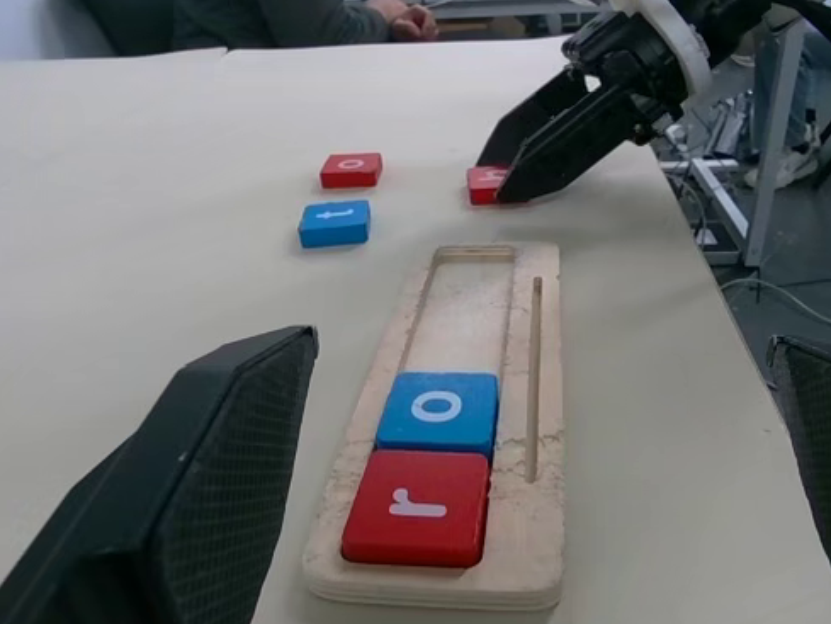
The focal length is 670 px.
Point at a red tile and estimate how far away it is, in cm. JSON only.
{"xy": [418, 512], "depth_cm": 15.1}
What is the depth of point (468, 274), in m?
0.26
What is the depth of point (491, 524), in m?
0.15
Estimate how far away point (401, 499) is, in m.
0.15
